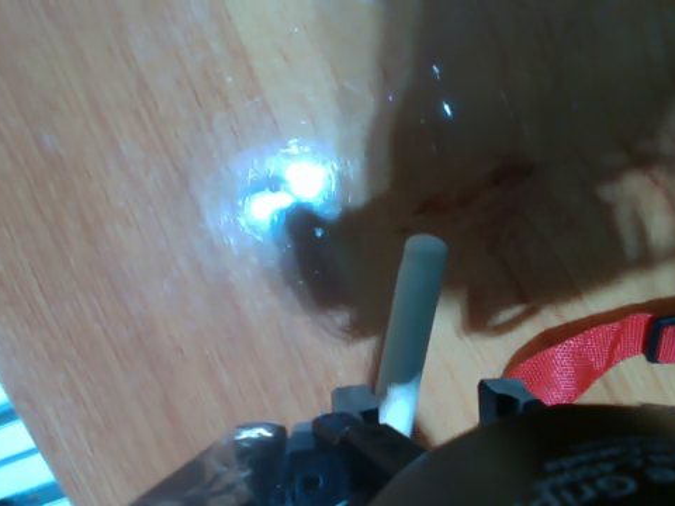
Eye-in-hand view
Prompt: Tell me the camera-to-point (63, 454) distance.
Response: Looks like 29.8 cm.

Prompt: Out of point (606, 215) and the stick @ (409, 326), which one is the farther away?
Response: Looks like point (606, 215).

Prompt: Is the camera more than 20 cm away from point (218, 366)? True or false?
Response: true

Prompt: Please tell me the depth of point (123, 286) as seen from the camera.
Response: Looks like 28.0 cm.

